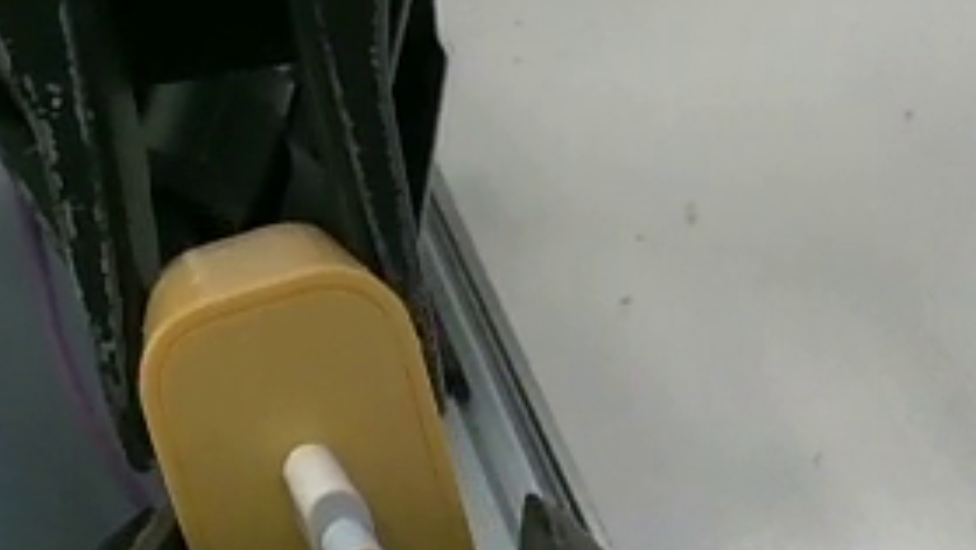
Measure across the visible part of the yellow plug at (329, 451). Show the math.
Actual size ~ 2.7 cm
Edge pixels: (173, 498), (438, 419)
Size in the image = sqrt((438 - 173)**2 + (498 - 419)**2) = 277 px
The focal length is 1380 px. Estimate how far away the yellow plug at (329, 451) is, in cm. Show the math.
Depth = focal length * actual size / size in the image = 1380 * 2.7 / 277 = 13.5 cm
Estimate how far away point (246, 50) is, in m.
0.18
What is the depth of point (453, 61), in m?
0.64
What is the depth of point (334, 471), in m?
0.13
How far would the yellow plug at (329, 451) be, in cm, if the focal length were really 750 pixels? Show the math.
Depth = focal length * actual size / size in the image = 750 * 2.7 / 277 = 7.3 cm
